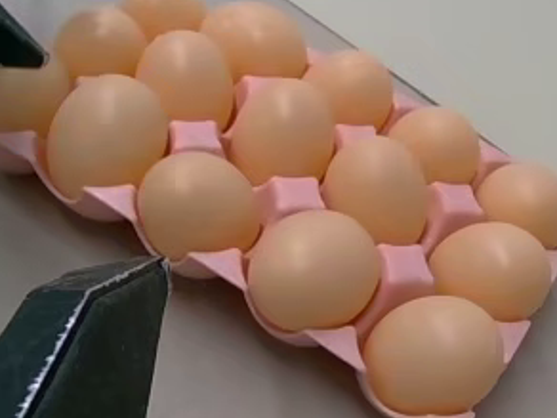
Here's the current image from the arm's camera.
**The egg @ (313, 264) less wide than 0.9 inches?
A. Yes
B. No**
B.

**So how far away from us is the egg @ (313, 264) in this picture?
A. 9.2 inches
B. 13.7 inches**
A.

